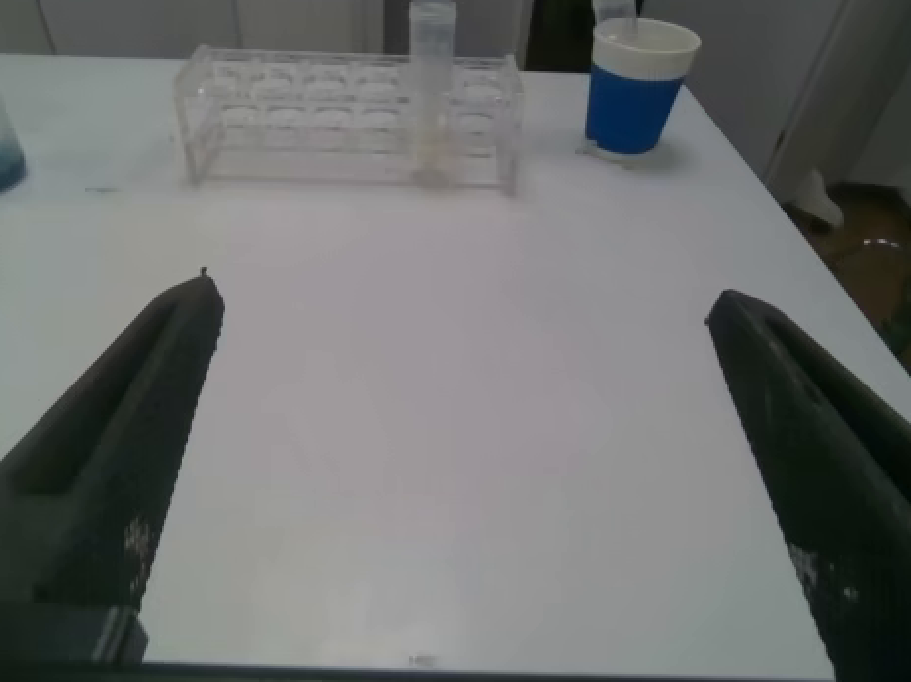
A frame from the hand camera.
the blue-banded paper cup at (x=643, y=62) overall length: 10.5 cm.
